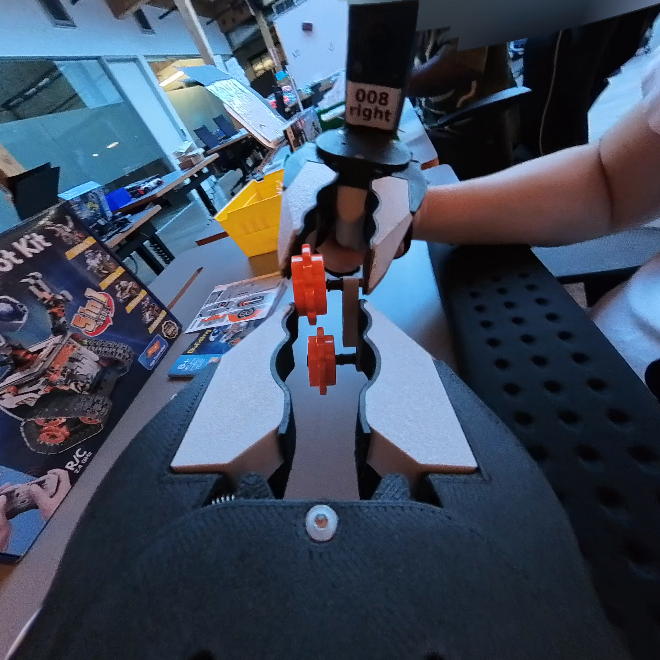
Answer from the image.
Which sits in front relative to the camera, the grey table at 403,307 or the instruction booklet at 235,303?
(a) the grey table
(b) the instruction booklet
(a)

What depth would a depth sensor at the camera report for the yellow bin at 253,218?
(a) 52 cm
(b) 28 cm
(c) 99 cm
(a)

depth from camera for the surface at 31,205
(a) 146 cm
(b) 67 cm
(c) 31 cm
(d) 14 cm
(a)

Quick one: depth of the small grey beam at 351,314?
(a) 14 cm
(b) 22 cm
(a)

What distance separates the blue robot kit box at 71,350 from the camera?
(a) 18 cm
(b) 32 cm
(b)

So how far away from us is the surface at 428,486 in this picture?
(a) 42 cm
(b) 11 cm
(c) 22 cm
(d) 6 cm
(d)

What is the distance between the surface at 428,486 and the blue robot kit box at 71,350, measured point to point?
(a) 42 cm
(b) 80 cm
(a)

